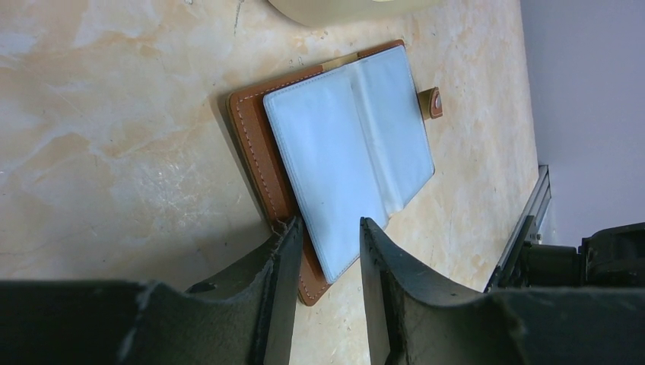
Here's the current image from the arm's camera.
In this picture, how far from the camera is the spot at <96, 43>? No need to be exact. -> approximately 10 centimeters
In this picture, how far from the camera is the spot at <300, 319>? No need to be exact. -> approximately 16 centimeters
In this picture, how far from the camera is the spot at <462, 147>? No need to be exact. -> approximately 32 centimeters
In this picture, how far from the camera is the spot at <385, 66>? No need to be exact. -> approximately 21 centimeters
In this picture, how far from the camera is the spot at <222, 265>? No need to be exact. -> approximately 13 centimeters
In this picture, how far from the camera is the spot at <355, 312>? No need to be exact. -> approximately 19 centimeters
